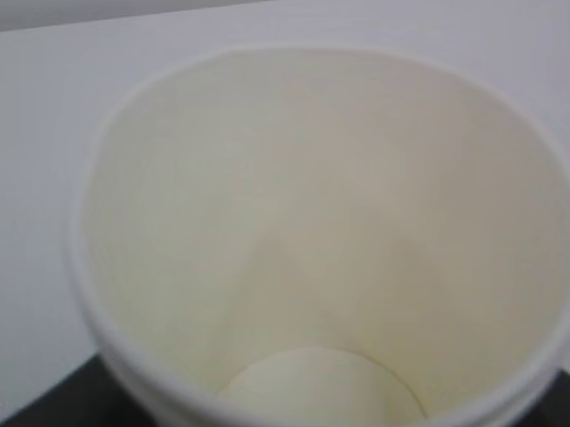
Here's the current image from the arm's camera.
Query: between the point at <38, 294> and the point at <146, 71> which is further from camera
Answer in a sentence.
Result: Of the pair the point at <38, 294> and the point at <146, 71>, the one farther out is the point at <146, 71>.
Query: If I'm looking through this camera, how far away is the point at <71, 303>? Answer in a sentence.
Result: Relative to the camera, the point at <71, 303> sits at a depth of 16.8 cm.
Query: The point at <0, 372> closer than 7.6 cm to the lens?
Result: no
Query: How far into the scene is the point at <540, 77>, counting from the camera? Answer in a sentence.
Result: The estimated depth of the point at <540, 77> from the camera is 26.1 cm.
